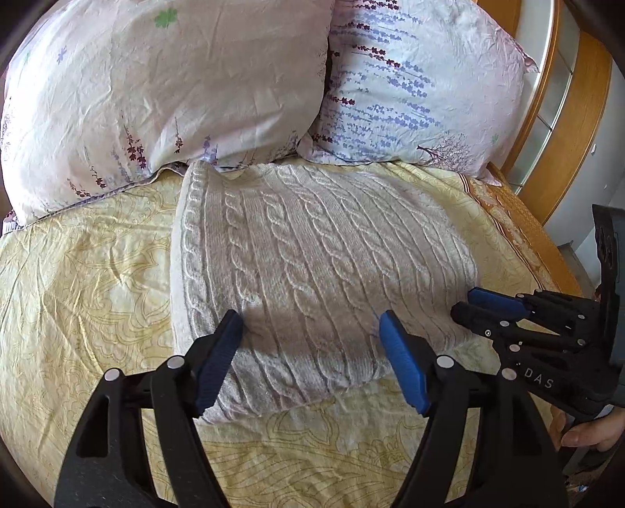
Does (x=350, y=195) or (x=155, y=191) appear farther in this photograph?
(x=155, y=191)

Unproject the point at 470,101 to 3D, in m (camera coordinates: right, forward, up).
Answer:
(0.247, 0.252, 0.238)

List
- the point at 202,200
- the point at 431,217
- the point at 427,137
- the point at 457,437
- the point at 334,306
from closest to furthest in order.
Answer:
the point at 457,437 < the point at 334,306 < the point at 202,200 < the point at 431,217 < the point at 427,137

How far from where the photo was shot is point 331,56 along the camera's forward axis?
0.840 feet

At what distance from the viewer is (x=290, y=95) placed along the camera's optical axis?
23.6cm

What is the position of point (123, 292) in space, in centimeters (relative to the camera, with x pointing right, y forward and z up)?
(-16.2, 15.9, -3.2)

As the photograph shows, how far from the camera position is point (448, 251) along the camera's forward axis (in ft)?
0.544

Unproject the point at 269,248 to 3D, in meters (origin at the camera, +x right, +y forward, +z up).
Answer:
(-0.026, 0.146, 0.004)

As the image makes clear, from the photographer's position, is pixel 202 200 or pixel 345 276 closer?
pixel 345 276

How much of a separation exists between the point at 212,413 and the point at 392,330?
0.101 metres

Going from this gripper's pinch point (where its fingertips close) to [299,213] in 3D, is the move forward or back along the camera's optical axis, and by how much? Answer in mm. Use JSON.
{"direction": "forward", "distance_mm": 41}

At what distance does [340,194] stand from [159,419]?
18.8 centimetres

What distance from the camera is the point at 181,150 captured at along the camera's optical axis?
0.228m

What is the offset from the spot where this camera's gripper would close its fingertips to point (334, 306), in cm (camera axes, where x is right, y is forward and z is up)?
(1.3, -0.4, 0.8)

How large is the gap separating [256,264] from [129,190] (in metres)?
0.247

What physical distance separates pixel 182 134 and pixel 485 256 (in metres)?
0.399

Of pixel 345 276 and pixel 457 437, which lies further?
pixel 345 276

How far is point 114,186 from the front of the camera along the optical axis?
0.719ft

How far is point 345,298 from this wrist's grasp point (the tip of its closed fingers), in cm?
2.2

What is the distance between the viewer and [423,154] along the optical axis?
33.9 centimetres

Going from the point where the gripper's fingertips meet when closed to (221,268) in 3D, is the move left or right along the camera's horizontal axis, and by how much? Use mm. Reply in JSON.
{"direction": "left", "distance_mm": 51}

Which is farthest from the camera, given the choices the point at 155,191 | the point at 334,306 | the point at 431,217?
the point at 155,191

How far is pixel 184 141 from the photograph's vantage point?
0.217 meters

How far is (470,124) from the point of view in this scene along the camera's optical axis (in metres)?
0.281

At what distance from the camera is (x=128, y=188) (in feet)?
0.785

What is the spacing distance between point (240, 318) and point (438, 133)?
37.2 centimetres

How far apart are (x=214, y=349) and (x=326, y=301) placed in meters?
0.066
